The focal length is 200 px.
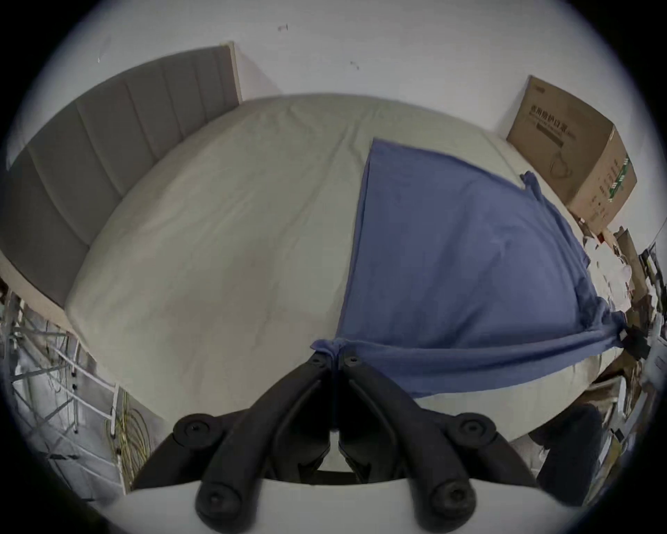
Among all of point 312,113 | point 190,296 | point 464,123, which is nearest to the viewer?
point 190,296

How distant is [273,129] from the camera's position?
1.339 feet

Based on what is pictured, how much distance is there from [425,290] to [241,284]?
18.9 centimetres

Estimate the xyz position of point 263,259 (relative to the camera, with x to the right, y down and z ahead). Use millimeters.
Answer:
(-76, -9, 206)

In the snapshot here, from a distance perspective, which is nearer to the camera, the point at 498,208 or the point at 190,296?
the point at 190,296

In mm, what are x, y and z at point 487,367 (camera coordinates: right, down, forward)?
(158, 102, 146)

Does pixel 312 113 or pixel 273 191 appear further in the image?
pixel 312 113

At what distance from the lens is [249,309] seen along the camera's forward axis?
0.177 metres

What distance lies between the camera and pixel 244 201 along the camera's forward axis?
0.838 feet

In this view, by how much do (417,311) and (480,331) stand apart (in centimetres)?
8.0

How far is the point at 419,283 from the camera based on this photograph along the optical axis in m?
0.192

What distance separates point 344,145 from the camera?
350 mm

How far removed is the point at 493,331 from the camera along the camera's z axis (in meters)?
0.163

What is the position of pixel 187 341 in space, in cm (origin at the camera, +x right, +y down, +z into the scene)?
(-14.7, 7.4, 15.5)

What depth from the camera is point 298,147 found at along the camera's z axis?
0.342 meters

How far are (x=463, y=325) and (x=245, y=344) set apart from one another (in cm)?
21.3

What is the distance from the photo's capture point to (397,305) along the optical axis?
0.591 ft

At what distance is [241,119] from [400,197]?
623 mm

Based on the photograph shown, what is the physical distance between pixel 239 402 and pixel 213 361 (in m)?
0.045

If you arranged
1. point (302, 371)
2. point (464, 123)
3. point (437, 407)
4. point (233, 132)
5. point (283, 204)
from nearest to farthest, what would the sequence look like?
point (302, 371)
point (437, 407)
point (283, 204)
point (233, 132)
point (464, 123)

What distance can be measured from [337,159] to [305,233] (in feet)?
0.594

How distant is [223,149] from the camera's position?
362 millimetres

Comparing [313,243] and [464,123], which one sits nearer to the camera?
[313,243]
